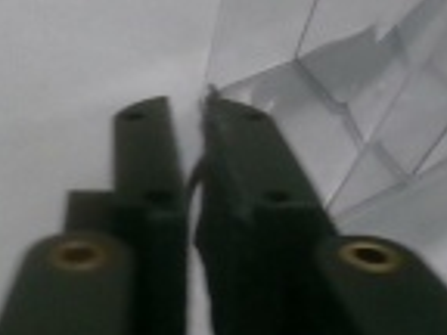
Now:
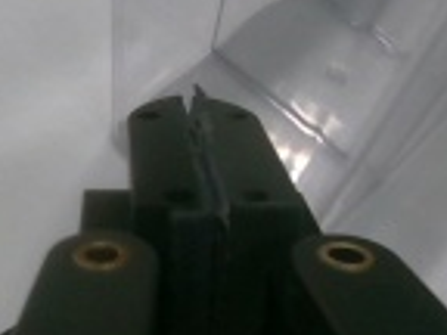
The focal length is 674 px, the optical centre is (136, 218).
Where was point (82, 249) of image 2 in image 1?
on the gripper
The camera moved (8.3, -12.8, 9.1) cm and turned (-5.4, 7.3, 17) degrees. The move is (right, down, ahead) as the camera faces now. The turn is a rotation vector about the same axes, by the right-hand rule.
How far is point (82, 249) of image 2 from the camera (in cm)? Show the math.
Match in image 1: it moves with the camera, so can't triangulate
Estimated depth ≈ 8.3 cm
